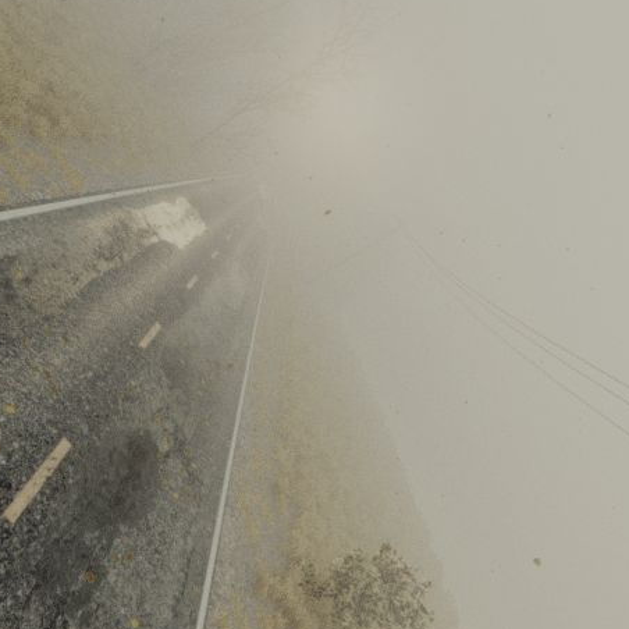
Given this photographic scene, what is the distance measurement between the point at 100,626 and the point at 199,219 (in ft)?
58.8

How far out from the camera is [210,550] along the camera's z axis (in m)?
8.67

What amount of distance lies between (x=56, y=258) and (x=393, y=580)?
10642 millimetres

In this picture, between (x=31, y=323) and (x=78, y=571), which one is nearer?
(x=78, y=571)

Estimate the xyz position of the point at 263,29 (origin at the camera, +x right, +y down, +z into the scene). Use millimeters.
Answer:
(-3389, -18890, 28531)

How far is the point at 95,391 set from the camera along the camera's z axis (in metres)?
7.83

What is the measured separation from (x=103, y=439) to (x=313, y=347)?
2408 centimetres

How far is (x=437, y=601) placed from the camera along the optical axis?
75.4 ft

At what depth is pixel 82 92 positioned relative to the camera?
16.2 meters

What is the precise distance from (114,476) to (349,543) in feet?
36.6

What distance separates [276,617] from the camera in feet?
31.2

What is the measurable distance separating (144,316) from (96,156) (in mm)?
6877

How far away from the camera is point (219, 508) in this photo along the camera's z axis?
31.8 feet

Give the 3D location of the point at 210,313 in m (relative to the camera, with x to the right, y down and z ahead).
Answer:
(-3.60, -0.06, 15.41)

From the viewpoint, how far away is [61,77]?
15.1m

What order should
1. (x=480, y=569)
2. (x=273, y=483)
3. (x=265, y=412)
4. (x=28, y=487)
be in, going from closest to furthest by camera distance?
(x=28, y=487) → (x=273, y=483) → (x=265, y=412) → (x=480, y=569)

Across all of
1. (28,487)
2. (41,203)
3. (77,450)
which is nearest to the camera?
(28,487)

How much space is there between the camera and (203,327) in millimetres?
14124

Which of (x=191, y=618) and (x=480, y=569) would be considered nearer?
(x=191, y=618)

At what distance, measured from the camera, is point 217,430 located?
1142 centimetres
